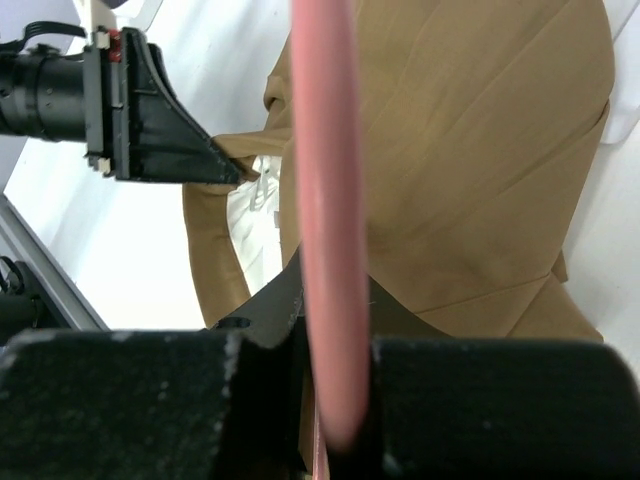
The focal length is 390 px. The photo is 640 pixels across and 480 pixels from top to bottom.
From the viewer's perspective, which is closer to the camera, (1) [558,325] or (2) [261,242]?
(1) [558,325]

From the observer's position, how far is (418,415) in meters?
0.036

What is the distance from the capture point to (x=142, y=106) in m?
0.279

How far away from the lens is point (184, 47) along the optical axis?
1.718ft

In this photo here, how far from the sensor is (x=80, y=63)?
273mm

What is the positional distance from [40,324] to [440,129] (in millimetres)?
524

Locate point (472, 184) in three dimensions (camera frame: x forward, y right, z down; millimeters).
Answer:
(264, 99, -28)

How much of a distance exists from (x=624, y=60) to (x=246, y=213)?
286mm

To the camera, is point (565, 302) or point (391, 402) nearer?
point (391, 402)

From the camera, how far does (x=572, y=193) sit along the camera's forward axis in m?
0.243

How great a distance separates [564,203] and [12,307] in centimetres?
58.0

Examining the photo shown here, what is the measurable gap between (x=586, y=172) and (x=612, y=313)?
87mm

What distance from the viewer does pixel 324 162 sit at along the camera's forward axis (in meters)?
0.058

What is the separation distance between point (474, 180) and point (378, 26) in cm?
13.6

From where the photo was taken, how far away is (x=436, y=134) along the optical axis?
28.2cm

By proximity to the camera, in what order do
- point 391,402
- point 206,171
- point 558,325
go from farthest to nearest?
point 206,171, point 558,325, point 391,402

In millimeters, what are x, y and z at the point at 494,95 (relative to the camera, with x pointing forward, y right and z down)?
(267, 115, -88)

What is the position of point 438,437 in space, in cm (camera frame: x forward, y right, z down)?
(3.5, 1.0, 1.9)

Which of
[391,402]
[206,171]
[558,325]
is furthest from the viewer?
[206,171]

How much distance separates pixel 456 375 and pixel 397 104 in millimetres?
284

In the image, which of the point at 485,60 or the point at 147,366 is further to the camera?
the point at 485,60

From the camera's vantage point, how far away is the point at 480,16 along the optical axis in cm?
27.2

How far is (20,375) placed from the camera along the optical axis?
3.6cm
